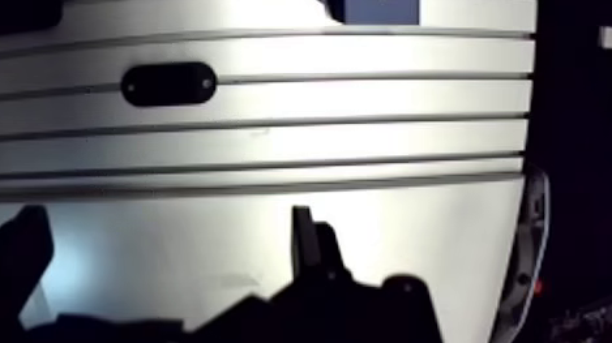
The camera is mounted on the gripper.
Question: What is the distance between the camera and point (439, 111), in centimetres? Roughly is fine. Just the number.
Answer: 57

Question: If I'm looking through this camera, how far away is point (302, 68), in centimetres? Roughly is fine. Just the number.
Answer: 53

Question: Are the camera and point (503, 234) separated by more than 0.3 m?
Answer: Yes

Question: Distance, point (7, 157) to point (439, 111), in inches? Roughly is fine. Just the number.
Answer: 20

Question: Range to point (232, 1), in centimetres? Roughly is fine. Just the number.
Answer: 50

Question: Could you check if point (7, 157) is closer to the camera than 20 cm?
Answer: No

